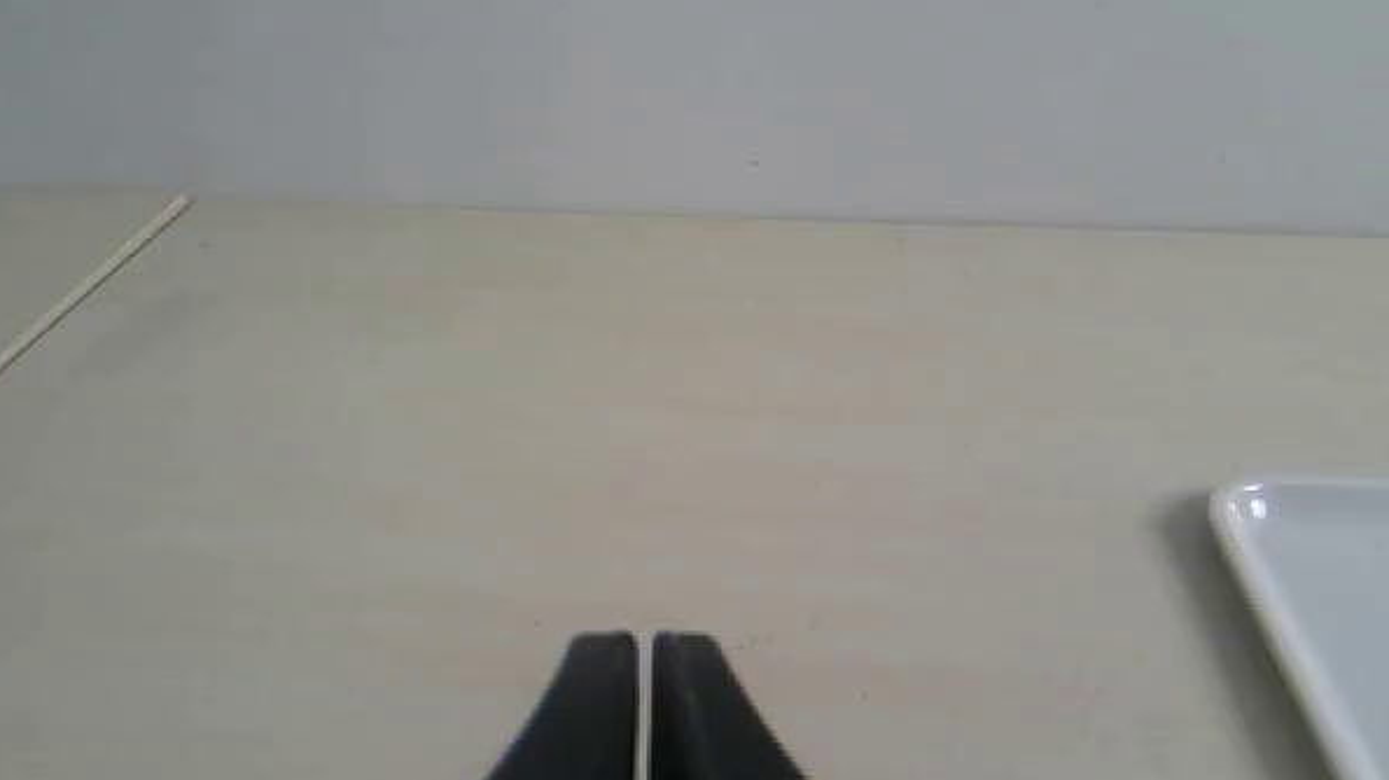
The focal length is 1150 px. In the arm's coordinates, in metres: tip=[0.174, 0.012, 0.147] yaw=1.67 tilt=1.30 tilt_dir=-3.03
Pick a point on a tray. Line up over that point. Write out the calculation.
Tray: at (1301, 601)
Where the gripper would land: below the picture
Offset right in the picture: about 0.213 m
Offset up in the picture: about 0.199 m
Picture right, in the arm's axes = (cos(yaw), sin(yaw)) = (cos(1.67), sin(1.67)) = (-0.099, 0.995)
Picture up, in the arm's axes = (-sin(yaw), cos(yaw)) = (-0.995, -0.099)
Move = offset right * picture right + offset up * picture up = 0.213 * (-0.099, 0.995) + 0.199 * (-0.995, -0.099) = (-0.219, 0.192) m
Target = tip + move = (0.174, 0.012) + (-0.219, 0.192) = (-0.045, 0.204) m
Distance to move = sqrt((-0.219)^2 + 0.192^2) = 0.291 m
Lined up before the move (within 0.02 m)? 0.291 >= 0.02, so no
